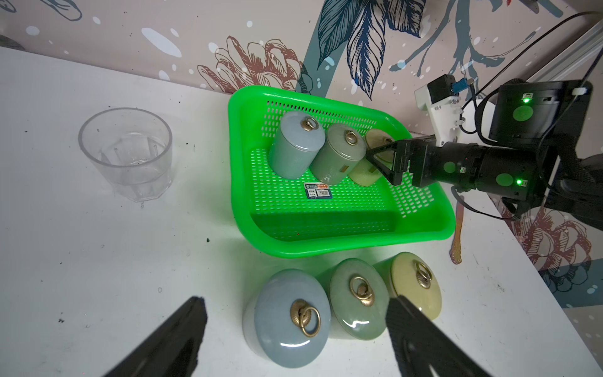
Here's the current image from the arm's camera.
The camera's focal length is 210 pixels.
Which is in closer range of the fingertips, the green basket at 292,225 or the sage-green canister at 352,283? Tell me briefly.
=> The closer one is the sage-green canister.
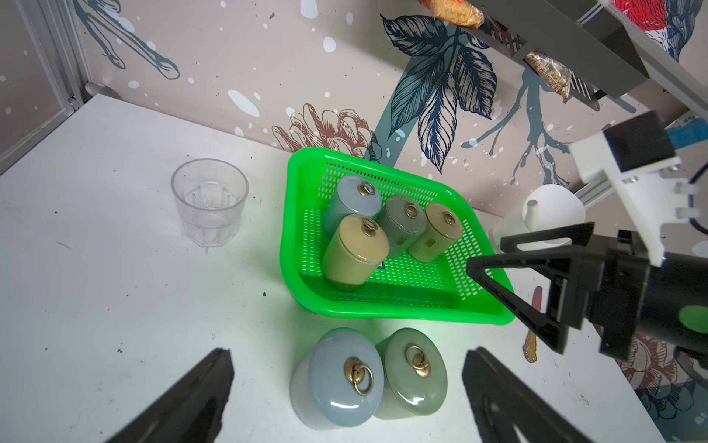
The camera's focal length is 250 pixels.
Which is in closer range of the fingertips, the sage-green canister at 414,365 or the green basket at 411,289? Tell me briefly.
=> The closer one is the sage-green canister.
